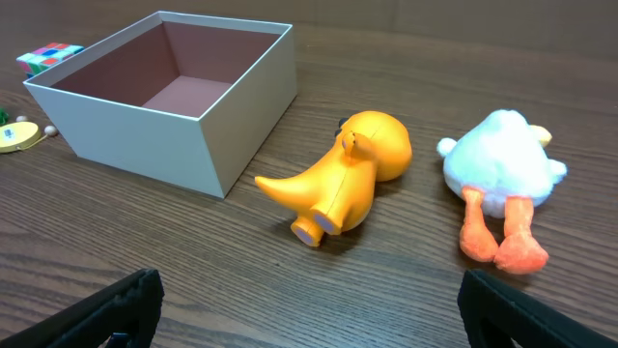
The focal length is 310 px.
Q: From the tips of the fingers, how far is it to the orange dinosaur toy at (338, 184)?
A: Approximately 14.2 centimeters.
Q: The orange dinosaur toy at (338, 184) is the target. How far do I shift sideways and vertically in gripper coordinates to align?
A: Move 2.3 centimeters right and 3.3 centimeters down.
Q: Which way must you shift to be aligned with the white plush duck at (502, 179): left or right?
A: Right for the white plush duck at (502, 179).
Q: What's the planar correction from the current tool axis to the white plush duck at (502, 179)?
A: It's 15.0 centimeters right and 3.3 centimeters down.
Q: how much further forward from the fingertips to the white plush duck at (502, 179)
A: Looks like 14.5 centimeters.
